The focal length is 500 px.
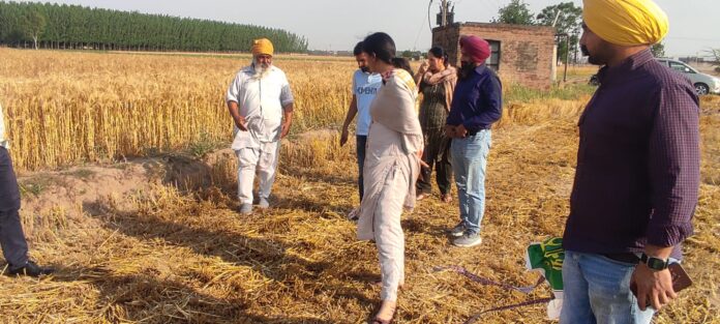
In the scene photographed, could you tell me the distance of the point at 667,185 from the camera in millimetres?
1501

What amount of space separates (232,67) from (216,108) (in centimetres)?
2010

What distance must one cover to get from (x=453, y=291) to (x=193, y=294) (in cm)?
190

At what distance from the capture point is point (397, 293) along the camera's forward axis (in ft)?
12.0

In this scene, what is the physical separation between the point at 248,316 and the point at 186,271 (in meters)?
0.89

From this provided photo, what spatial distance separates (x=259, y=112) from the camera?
529 centimetres

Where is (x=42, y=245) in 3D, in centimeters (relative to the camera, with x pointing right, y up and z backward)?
(-280, -74, -441)

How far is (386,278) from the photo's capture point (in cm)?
325

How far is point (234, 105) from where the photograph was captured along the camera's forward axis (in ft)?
17.3

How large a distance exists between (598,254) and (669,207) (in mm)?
341

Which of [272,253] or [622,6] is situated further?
[272,253]

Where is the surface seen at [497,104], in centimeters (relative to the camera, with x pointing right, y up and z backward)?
(117, 49, -426)

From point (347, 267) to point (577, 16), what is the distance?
64851mm

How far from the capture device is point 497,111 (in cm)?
427

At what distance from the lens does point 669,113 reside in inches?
59.1

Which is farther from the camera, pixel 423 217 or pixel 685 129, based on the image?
pixel 423 217

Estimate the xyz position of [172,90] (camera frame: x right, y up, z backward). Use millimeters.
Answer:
(-3053, 1161, -8125)

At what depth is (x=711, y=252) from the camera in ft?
14.9

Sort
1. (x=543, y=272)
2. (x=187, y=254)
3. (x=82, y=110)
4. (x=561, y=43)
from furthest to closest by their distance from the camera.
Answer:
(x=561, y=43) > (x=82, y=110) > (x=187, y=254) > (x=543, y=272)

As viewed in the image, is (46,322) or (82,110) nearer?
(46,322)

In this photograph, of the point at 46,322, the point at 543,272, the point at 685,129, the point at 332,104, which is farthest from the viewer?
the point at 332,104

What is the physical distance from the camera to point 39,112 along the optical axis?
19.7 feet

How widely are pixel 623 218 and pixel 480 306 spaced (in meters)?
2.05
